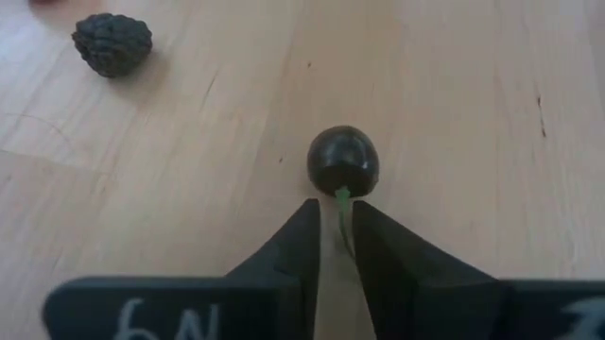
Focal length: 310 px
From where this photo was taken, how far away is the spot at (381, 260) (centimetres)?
Approximately 7.7 cm

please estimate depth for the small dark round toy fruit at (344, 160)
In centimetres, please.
Approximately 9.6 cm

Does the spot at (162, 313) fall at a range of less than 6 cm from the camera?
Yes

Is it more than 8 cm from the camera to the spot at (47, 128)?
Yes

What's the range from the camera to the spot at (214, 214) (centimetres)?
Approximately 10.4 cm

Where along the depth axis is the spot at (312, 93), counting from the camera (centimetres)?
Approximately 12.3 cm

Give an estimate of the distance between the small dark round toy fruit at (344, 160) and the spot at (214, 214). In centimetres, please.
Approximately 4.8 cm

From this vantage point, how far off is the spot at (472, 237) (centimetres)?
Approximately 11.0 cm

